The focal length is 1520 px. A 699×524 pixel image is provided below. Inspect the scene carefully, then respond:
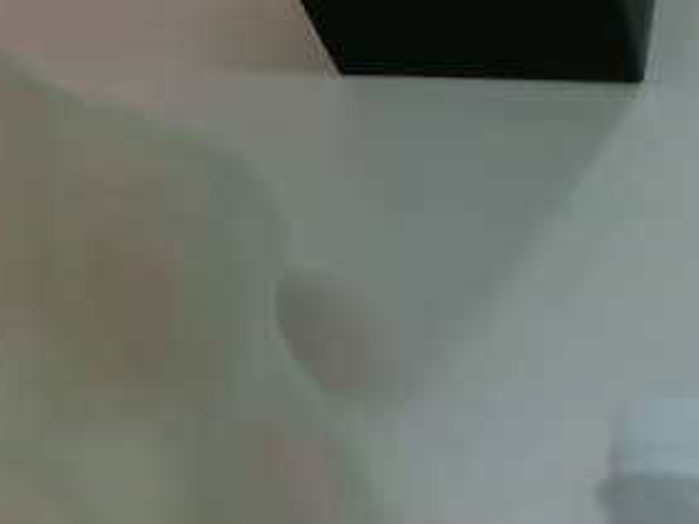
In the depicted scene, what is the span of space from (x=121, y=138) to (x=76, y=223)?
24mm

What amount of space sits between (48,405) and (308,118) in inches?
3.31

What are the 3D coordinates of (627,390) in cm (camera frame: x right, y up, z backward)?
(5.3, -2.5, -28.9)

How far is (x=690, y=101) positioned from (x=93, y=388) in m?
0.138

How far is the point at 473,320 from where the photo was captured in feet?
1.005

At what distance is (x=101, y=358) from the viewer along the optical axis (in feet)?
1.037

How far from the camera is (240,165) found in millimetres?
279

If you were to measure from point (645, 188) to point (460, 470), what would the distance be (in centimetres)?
7.0

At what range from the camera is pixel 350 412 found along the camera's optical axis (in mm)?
305

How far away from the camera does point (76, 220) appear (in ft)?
0.984

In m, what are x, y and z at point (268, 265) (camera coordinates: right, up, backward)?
(-0.014, -0.001, -0.264)

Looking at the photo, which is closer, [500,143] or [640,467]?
[640,467]

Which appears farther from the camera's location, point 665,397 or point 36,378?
point 36,378

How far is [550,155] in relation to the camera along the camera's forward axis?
31.9 cm

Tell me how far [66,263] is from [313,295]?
5.0cm

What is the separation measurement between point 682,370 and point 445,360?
47 millimetres

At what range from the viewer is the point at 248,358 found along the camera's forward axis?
262 millimetres

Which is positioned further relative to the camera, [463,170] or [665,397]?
[463,170]

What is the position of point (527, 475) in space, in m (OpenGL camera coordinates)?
(0.034, -0.040, -0.287)

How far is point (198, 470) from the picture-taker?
0.979ft

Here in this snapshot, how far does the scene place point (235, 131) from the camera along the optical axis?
0.348 meters
